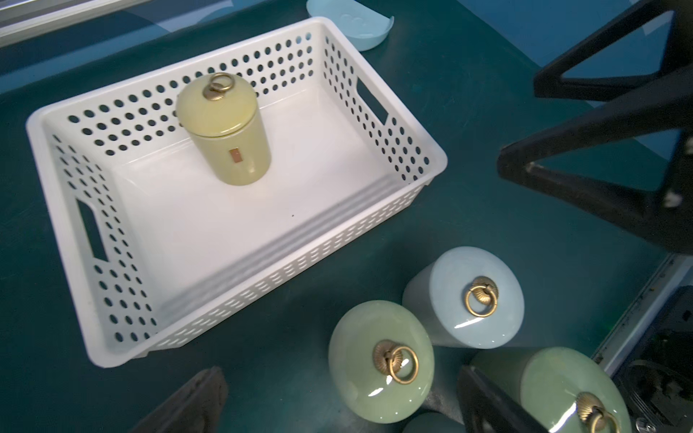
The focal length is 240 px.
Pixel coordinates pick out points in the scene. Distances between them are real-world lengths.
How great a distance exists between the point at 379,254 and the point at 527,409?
175 millimetres

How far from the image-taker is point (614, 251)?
31.7 cm

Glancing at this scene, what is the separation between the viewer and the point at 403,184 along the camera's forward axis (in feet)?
1.048

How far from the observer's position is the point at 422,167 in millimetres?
277

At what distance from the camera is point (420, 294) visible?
0.217 metres

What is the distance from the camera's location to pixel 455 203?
32.4 centimetres

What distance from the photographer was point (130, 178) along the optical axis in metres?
0.298

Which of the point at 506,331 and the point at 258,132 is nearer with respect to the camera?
the point at 506,331

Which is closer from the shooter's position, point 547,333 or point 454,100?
point 547,333

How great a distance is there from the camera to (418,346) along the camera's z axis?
0.178m

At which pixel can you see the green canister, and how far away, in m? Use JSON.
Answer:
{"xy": [381, 359], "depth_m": 0.169}

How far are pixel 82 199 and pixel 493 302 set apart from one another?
14.68 inches

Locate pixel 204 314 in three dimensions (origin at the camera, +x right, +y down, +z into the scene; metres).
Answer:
(-0.112, 0.060, 0.197)

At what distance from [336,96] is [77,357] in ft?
1.338

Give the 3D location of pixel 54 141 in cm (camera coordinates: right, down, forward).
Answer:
(-27.9, -8.6, 23.6)

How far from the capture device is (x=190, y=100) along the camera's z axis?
0.230 meters

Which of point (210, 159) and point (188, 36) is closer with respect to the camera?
point (210, 159)
